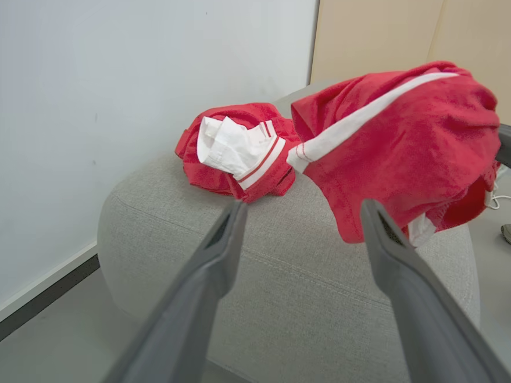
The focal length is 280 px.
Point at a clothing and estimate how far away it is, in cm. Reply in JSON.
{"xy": [396, 128], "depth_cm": 16.1}
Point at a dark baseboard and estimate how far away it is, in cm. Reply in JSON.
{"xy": [36, 305], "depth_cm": 56.4}
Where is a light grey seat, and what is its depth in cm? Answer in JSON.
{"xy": [305, 328], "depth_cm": 32.2}
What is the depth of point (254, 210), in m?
0.381
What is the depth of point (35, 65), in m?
0.458
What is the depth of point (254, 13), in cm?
97.9
